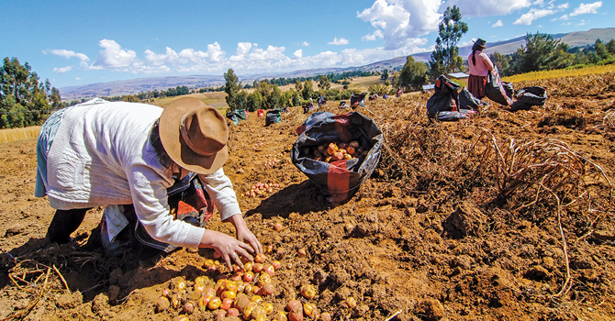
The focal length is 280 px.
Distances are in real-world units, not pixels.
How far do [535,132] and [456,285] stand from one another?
12.8 ft

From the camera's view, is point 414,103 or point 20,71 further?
point 20,71

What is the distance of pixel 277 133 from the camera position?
818cm

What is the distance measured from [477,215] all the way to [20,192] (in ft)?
21.8

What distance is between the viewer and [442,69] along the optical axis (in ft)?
144

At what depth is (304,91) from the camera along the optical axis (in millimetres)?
55062

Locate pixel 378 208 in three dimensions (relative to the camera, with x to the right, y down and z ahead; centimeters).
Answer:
(72, 49, 279)

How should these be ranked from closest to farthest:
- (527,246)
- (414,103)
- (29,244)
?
(527,246)
(29,244)
(414,103)

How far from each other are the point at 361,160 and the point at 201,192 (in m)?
1.72

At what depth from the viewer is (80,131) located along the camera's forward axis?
1.98 metres

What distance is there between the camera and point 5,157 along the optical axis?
24.4 ft

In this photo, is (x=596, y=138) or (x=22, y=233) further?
(x=596, y=138)

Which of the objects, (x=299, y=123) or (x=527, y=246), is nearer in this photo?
(x=527, y=246)

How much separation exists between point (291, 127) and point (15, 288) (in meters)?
6.80

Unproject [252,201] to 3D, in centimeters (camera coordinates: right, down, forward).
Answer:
(-70, 53, 357)

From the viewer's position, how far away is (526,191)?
7.59 feet

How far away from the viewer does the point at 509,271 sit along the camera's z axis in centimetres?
176

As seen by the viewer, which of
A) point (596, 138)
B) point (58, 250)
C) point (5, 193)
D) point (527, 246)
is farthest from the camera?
point (5, 193)

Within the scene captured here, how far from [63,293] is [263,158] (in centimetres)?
361

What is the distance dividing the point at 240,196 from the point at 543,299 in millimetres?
3183

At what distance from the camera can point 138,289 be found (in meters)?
2.11

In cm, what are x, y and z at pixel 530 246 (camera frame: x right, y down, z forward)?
(152, 59, 189)

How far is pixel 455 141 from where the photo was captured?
360 cm
